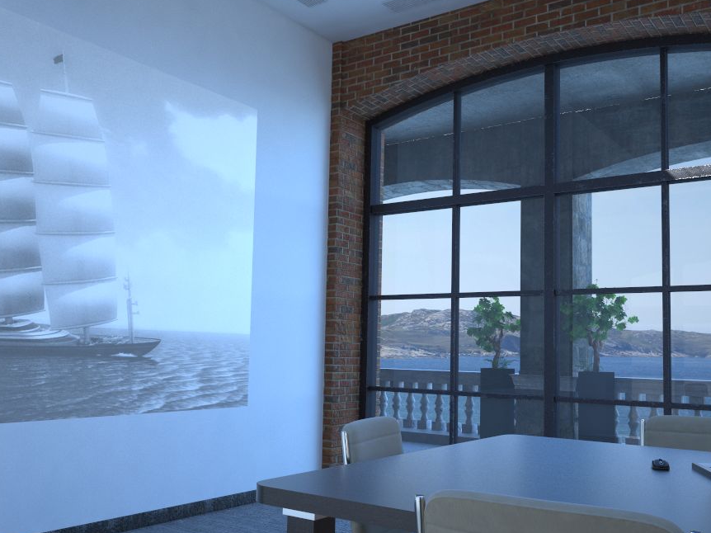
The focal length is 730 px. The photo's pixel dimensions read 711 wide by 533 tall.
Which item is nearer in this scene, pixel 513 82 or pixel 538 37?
pixel 538 37

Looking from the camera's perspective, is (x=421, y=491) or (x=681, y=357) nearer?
(x=421, y=491)

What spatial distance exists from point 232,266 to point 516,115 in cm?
267

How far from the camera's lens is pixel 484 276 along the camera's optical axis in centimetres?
615

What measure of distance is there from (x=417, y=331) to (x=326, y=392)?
97 cm

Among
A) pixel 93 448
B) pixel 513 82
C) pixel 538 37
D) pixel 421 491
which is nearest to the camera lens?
pixel 421 491

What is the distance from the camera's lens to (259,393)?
5766 millimetres

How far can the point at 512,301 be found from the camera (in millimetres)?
5969

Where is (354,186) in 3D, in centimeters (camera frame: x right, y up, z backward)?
(-1, 74, -677)

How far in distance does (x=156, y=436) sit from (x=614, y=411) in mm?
3317

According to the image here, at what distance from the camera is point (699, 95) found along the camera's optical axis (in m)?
5.29

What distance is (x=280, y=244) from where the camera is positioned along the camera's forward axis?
6.06 meters

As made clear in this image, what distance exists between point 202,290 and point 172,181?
2.63 ft

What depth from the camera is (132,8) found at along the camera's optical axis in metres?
4.99

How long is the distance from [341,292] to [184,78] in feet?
7.44

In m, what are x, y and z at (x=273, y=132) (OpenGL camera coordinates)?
(-0.67, 1.10, -6.06)

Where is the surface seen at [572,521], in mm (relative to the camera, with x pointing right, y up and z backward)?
(397, -466, -1315)

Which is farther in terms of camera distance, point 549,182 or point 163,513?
point 549,182

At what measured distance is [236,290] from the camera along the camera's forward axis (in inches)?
221

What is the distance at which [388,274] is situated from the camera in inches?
265

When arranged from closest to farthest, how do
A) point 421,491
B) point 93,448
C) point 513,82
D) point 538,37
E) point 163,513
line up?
1. point 421,491
2. point 93,448
3. point 163,513
4. point 538,37
5. point 513,82

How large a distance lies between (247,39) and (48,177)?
2.17 m

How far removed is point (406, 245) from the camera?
6.65 m
